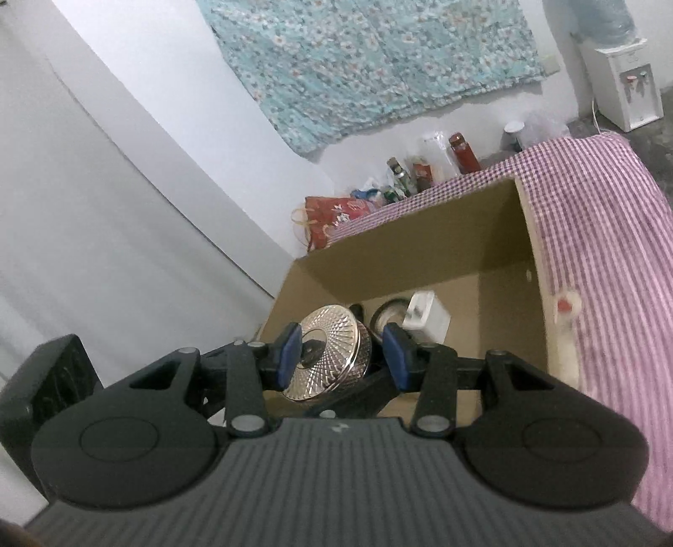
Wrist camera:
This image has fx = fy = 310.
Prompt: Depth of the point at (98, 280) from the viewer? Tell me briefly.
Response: About 96.0cm from the camera.

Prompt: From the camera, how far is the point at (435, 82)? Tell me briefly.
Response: About 117.7cm from the camera.

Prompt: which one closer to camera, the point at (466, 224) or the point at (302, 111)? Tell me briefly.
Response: the point at (466, 224)

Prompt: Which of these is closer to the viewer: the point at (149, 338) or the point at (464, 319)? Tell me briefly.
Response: It looks like the point at (464, 319) is nearer.

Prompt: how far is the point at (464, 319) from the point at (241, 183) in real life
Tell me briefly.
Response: 107.4cm

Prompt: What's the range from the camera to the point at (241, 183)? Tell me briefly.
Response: Somewhere near 119.8cm.

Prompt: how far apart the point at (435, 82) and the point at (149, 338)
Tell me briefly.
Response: approx 161.3cm

